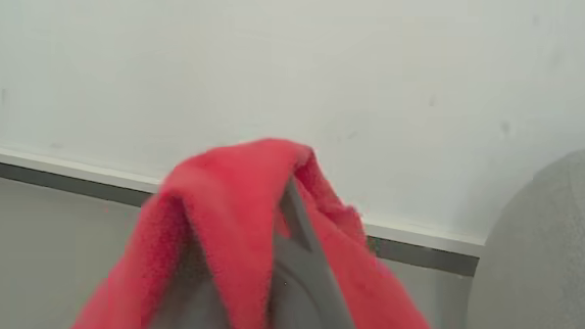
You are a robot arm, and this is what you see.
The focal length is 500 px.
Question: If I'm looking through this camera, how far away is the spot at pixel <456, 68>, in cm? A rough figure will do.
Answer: Maybe 57 centimeters.

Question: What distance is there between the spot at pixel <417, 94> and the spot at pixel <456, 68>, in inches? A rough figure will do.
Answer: Just about 2 inches.

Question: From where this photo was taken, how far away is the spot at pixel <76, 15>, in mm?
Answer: Depth: 675 millimeters.

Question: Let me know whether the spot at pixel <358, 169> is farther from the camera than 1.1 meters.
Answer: nope

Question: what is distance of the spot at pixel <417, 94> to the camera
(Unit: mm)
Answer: The camera is 606 millimeters from the spot at pixel <417, 94>.

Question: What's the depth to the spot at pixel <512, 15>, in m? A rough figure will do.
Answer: The spot at pixel <512, 15> sits about 0.53 meters away.

